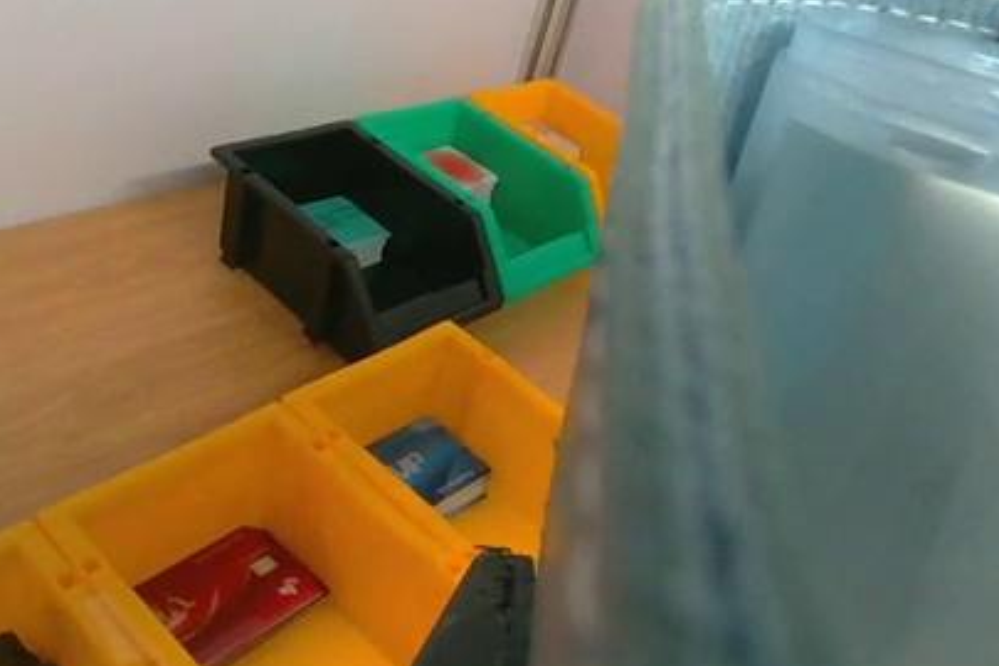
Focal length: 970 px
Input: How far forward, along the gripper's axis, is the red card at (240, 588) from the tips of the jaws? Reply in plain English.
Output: Looking down the gripper's axis, the fingertips are behind the red card at (240, 588) by 26.1cm.
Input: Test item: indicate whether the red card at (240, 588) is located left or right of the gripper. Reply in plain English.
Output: To bring the tool in line with the red card at (240, 588), nudge it left.
